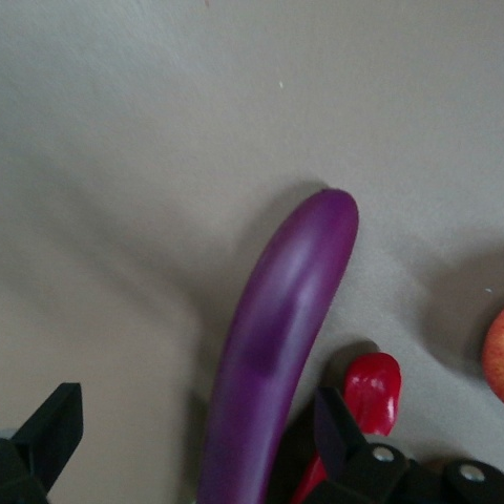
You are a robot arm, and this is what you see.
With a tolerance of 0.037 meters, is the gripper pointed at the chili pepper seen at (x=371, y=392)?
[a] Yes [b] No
[b] No
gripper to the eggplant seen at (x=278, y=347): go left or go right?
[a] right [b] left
[a] right
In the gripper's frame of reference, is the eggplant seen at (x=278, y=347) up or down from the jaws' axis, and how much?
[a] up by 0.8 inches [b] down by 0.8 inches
[a] up by 0.8 inches
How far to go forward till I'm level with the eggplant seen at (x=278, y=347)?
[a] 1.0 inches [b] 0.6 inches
[b] 0.6 inches
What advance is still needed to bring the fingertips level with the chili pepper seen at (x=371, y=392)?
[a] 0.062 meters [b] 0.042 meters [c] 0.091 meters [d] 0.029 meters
[d] 0.029 meters
